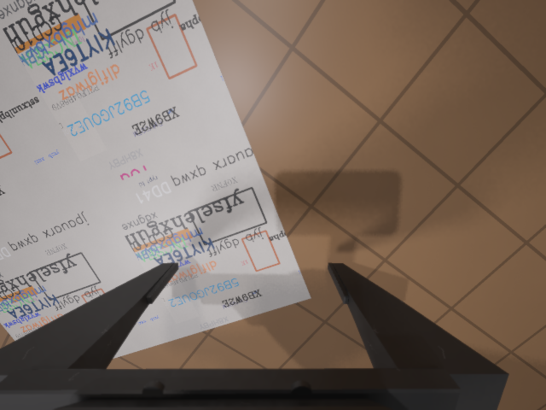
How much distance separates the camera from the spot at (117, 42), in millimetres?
~110 mm
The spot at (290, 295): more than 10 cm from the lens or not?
yes
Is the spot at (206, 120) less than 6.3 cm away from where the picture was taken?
no
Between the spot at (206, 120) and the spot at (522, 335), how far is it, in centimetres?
~23.8 cm
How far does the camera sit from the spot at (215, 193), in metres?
~0.129 m
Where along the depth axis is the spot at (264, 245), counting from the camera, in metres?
~0.136 m
